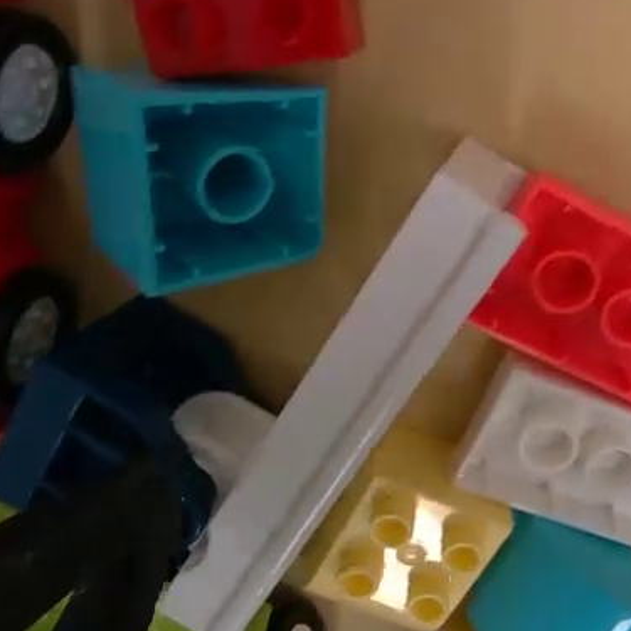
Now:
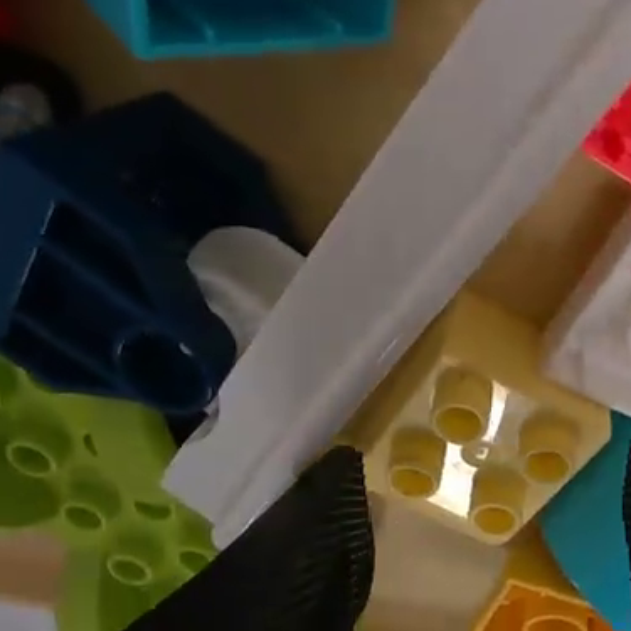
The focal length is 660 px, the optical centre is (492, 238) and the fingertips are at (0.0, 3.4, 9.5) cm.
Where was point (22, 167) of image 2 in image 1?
[63, 377]
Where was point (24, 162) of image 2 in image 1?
[64, 374]
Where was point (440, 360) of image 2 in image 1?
[372, 482]
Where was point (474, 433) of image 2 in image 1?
[403, 537]
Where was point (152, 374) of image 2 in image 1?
[156, 521]
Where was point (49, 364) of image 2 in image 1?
[62, 519]
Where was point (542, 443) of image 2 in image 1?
[459, 540]
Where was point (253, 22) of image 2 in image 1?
[224, 259]
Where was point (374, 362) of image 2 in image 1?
[325, 493]
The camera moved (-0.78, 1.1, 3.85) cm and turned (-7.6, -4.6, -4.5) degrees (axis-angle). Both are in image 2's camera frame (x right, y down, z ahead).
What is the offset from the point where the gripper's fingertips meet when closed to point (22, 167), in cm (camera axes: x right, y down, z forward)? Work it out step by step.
Match in image 1: (63, 377)
Lens distortion: small
Corrected for the turn = (63, 377) rotated by (7.6, 4.6, 4.5) degrees = (135, 254)
Shift in x = 135 - 22 = 113 px
Pixels from centre = 135 - 492 = -357 px
Depth = (focal length * move right - pixels from centre * move ahead) / shift = (660 * (-0.78) - (-357) * 3.85) / 113 = (-514.8 - (-1374.45)) / 113 = 859.65 / 113 = 7.6 cm
Right of the camera = (x - centre x) * depth / focal length = (22 - 492) * 7.6 / 660 = -5.4 cm
Down from the camera = (y - centre y) * depth / focal length = (167 - 238) * 7.6 / 660 = -0.8 cm
Offset = (right, down, depth) - fingertips = (-5.4, -0.8, 7.6) - (0.0, 3.4, 9.5) = (-5.4, -4.2, -1.9) cm
If I closed now, would that point be between the fingertips? no
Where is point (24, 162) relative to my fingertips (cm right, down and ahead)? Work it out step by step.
Match in image 1: (64, 374)
Lens distortion: small
Corrected for the turn = (64, 374) rotated by (7.6, 4.6, 4.5) degrees = (136, 251)
Shift in x = 136 - 24 = 112 px
Pixels from centre = 136 - 492 = -356 px
Depth = (focal length * move right - pixels from centre * move ahead) / shift = (660 * (-0.78) - (-356) * 3.85) / 112 = (-514.8 - (-1370.6)) / 112 = 855.8 / 112 = 7.6 cm
Right of the camera = (x - centre x) * depth / focal length = (24 - 492) * 7.6 / 660 = -5.4 cm
Down from the camera = (y - centre y) * depth / focal length = (162 - 238) * 7.6 / 660 = -0.9 cm
Offset = (right, down, depth) - fingertips = (-5.4, -0.9, 7.6) - (0.0, 3.4, 9.5) = (-5.4, -4.3, -1.9) cm
If I closed now, would that point be between the fingertips? no
